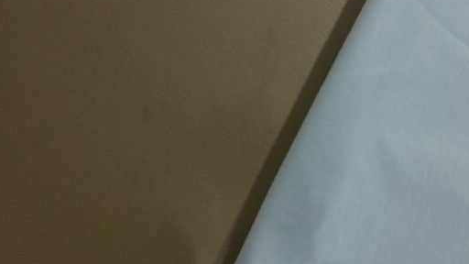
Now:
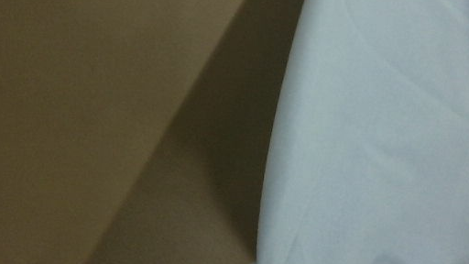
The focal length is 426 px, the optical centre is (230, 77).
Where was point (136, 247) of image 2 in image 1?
out of view
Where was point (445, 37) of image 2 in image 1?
out of view
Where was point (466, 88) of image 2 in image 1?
out of view
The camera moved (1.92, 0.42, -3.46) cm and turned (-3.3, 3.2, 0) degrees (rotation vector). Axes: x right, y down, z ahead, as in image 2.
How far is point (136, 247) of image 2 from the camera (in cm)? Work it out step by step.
In image 1: out of view, so can't triangulate
Estimated depth ≈ 19.6 cm
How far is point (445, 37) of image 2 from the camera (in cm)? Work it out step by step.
In image 1: out of view, so can't triangulate
Estimated depth ≈ 25.8 cm
